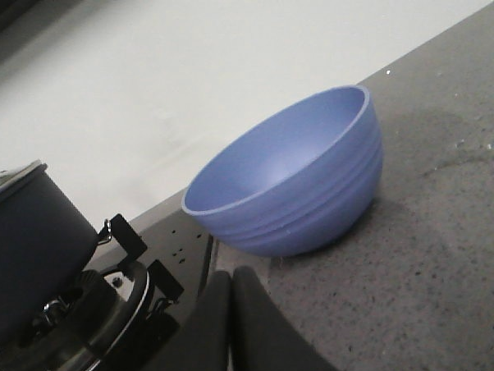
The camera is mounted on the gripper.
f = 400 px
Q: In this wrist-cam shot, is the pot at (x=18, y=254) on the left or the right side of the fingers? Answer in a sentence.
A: To reach the pot at (x=18, y=254), the hand has to go left.
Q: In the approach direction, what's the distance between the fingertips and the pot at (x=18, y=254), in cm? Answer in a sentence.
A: Looking down the gripper's axis, the fingertips are behind the pot at (x=18, y=254) by 15.7 cm.
